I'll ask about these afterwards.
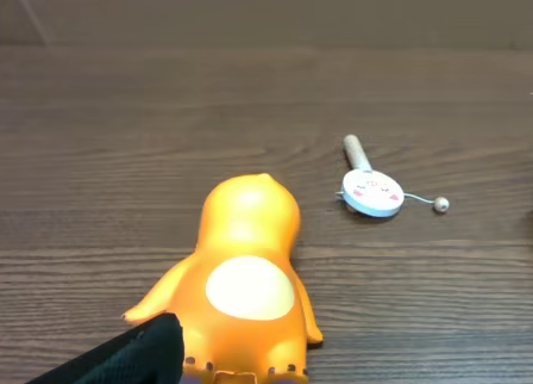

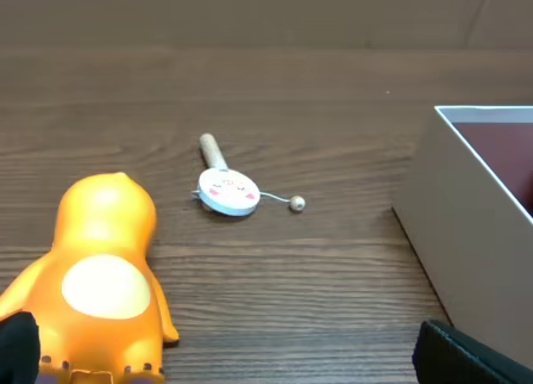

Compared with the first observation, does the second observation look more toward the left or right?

Right.

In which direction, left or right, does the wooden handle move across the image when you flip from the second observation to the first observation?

Right.

